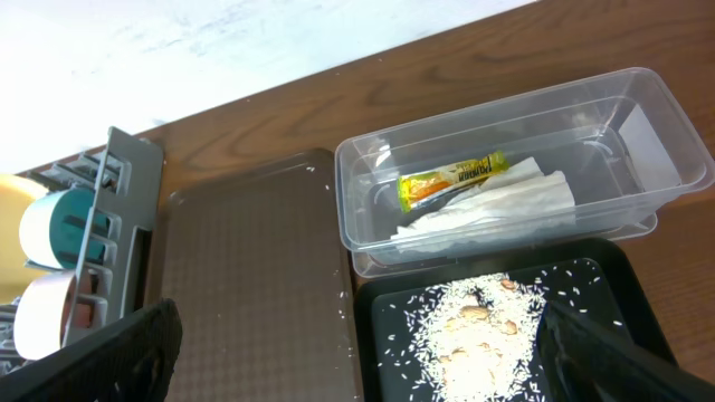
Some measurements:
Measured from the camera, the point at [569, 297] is 36.2 cm away.
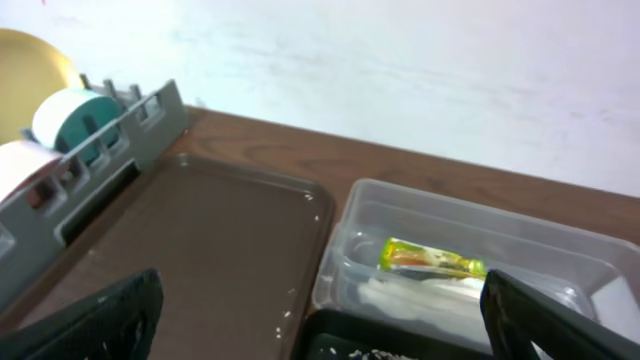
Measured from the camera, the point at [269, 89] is 61.3 cm away.
